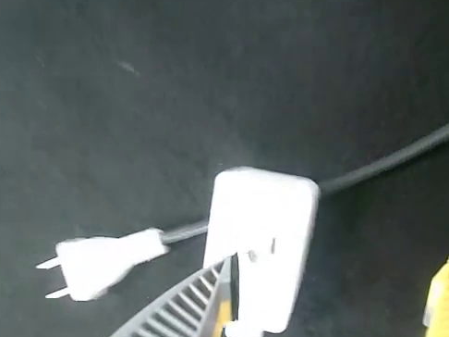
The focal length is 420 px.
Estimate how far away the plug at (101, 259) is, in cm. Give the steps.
Actual span ≈ 2.1 cm
Edges: (99, 237), (106, 289)
Span in the image = √((106 - 99)² + (289 - 237)²) = 52 px
Depth = focal length × actual span / span in the image = 420 × 2.1 / 52 = 17.0 cm
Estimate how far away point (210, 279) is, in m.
0.118
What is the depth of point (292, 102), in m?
0.145
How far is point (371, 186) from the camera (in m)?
0.139
